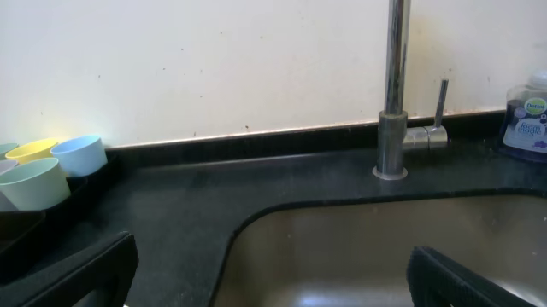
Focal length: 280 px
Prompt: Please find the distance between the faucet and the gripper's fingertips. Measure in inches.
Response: It's 13.0 inches.

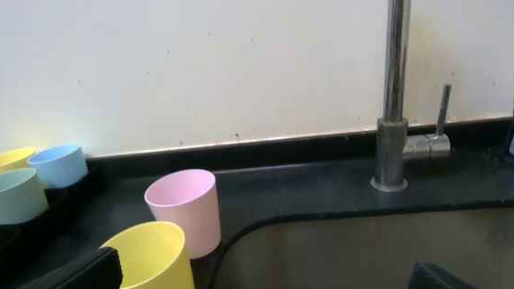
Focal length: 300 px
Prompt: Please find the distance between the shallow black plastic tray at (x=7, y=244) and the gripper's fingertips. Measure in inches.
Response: It's 15.9 inches.

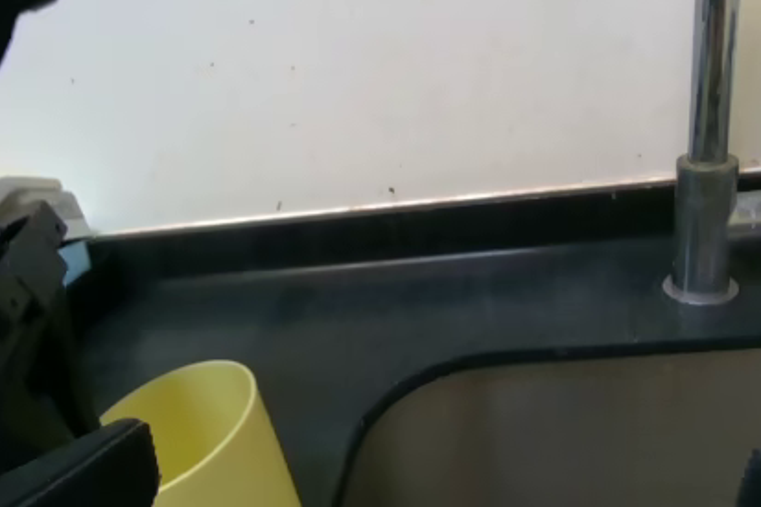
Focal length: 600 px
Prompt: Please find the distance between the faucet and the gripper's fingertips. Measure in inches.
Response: It's 12.9 inches.

